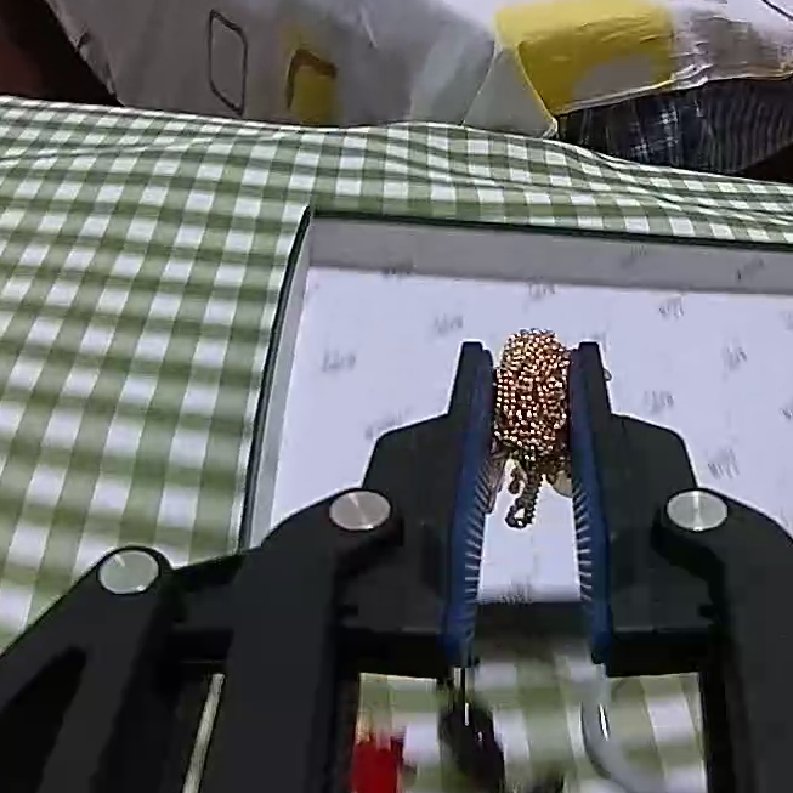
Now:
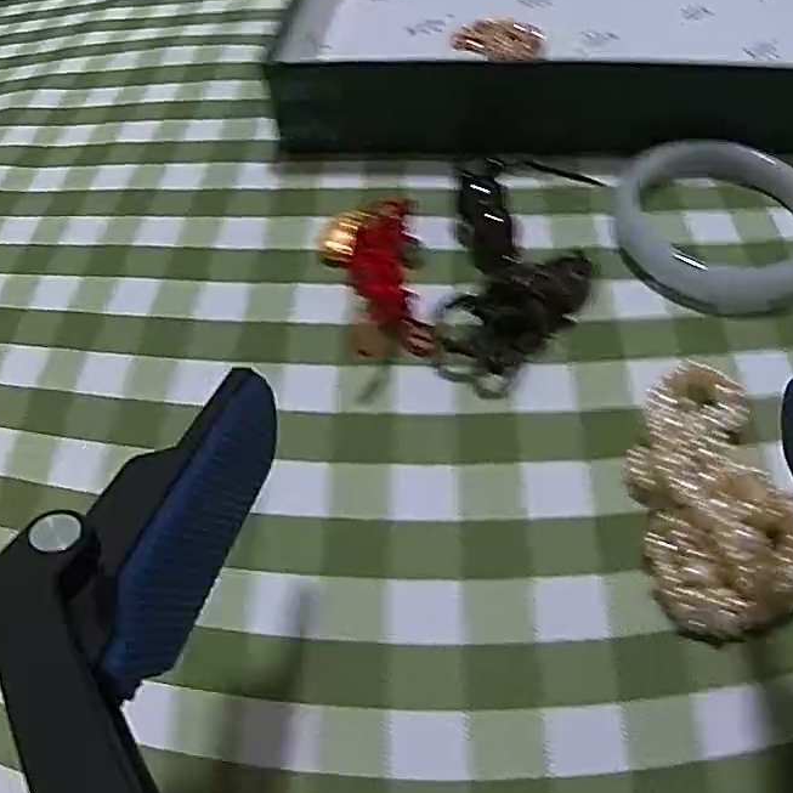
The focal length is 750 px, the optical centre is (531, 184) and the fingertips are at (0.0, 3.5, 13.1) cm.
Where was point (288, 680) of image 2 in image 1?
out of view
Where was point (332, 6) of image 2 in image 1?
[286, 378]
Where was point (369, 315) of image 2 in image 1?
out of view
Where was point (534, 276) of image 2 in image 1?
out of view
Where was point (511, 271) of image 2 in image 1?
out of view
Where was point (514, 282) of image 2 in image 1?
out of view
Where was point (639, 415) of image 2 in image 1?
out of view
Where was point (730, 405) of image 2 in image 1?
out of view
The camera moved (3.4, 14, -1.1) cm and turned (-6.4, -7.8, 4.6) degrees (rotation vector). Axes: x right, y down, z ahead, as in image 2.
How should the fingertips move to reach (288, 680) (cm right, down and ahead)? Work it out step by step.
In image 1: out of view, so can't triangulate
Depth ≈ 11.4 cm
Right of the camera ≈ -4.6 cm
Down from the camera ≈ 9.4 cm
Offset = (right, down, depth) - fingertips = (-4.6, 9.4, 11.4) - (0.0, 3.5, 13.1) = (-4.6, 5.9, -1.7) cm
Between the fingers? no
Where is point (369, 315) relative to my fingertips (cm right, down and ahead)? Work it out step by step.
In image 1: out of view, so can't triangulate
Depth ≈ 19.0 cm
Right of the camera = (x - centre x) · depth / focal length = (369 - 531) · 19.0 / 750 = -4.1 cm
Down from the camera = (y - centre y) · depth / focal length = (315 - 184) · 19.0 / 750 = 3.3 cm
Offset = (right, down, depth) - fingertips = (-4.1, 3.3, 19.0) - (0.0, 3.5, 13.1) = (-4.1, -0.2, 5.9) cm
Between the fingers? no
